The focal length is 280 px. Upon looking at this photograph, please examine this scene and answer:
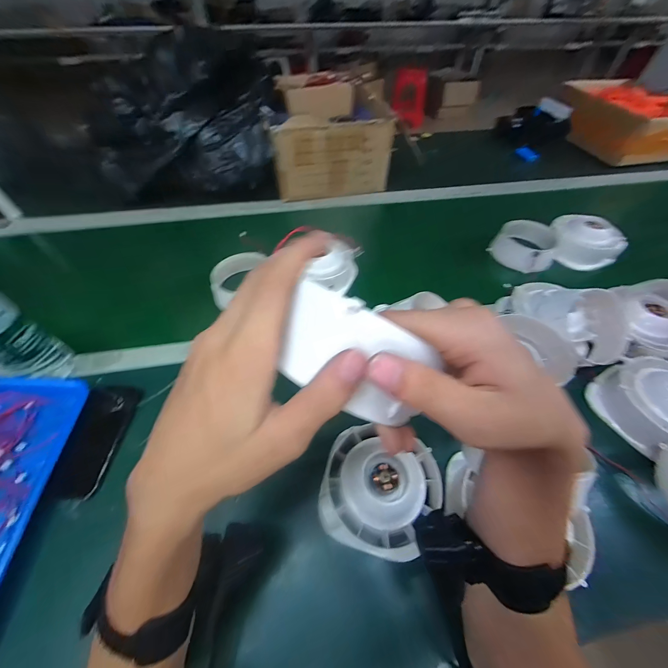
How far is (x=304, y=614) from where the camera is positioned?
0.332 meters

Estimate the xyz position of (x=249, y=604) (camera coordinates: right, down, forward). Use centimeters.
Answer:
(-9.5, 30.2, 31.7)

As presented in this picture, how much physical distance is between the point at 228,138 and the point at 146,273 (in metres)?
0.582

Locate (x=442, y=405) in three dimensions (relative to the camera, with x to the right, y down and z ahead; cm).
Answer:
(4.8, 3.2, 12.6)

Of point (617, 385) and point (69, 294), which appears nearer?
point (617, 385)

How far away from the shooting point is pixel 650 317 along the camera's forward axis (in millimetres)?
452

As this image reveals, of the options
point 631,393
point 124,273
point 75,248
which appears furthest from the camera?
point 124,273

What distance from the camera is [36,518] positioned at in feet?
1.089

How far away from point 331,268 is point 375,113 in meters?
0.542

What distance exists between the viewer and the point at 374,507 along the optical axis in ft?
0.987

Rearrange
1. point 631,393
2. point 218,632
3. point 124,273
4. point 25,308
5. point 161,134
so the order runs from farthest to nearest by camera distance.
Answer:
point 124,273, point 25,308, point 161,134, point 631,393, point 218,632

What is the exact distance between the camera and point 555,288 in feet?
1.605

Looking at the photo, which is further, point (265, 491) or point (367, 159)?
point (367, 159)

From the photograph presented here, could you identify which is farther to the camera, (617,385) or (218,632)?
(617,385)

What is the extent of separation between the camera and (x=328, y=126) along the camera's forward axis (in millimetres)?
635

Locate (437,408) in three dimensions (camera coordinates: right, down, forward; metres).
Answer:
(0.046, 0.033, 0.126)

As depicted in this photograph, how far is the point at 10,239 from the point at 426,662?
3.772 feet

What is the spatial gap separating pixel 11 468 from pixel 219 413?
1.435 ft

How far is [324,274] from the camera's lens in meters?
0.546

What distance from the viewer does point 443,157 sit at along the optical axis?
84.9cm

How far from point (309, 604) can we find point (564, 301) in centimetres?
54.4

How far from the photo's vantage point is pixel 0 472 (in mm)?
353

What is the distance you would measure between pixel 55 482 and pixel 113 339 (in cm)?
72.8
